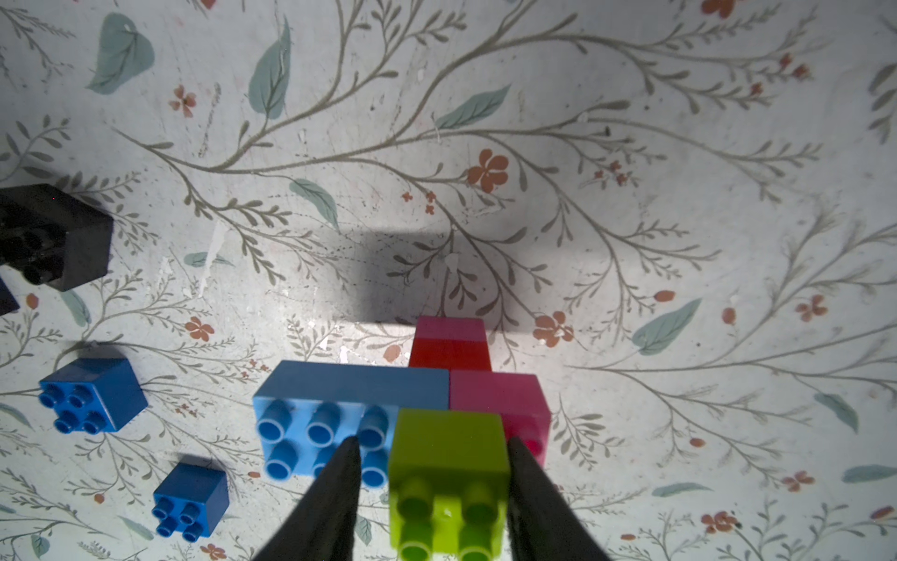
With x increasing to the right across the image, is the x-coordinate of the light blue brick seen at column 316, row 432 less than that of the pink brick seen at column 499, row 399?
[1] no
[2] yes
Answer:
[2] yes
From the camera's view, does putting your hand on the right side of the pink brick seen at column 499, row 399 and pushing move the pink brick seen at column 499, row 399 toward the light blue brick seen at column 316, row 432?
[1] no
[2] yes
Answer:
[2] yes
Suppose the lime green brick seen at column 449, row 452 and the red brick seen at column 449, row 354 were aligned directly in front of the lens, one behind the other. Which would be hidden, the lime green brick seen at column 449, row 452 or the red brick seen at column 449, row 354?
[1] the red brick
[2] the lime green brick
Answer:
[1] the red brick
